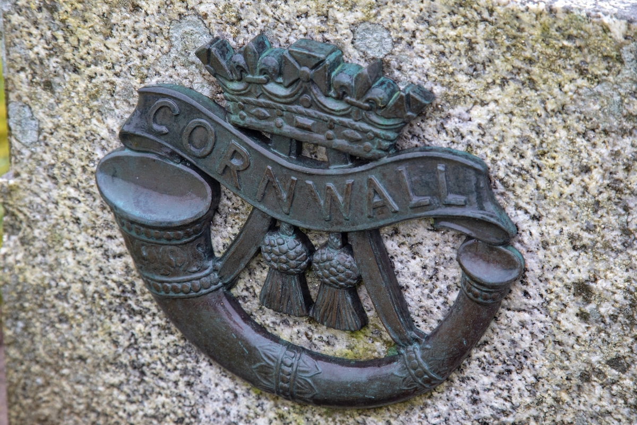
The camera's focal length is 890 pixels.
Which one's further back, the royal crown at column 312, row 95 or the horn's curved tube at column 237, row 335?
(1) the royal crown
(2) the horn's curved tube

2

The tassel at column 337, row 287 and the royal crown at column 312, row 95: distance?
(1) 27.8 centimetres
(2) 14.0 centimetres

2

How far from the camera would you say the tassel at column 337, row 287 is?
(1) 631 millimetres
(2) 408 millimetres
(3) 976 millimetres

1

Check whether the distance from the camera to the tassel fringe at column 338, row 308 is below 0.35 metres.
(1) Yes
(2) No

2

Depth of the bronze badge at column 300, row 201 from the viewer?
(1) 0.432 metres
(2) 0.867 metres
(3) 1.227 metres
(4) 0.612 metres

4

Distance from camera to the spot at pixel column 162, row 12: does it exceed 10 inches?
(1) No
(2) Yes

2

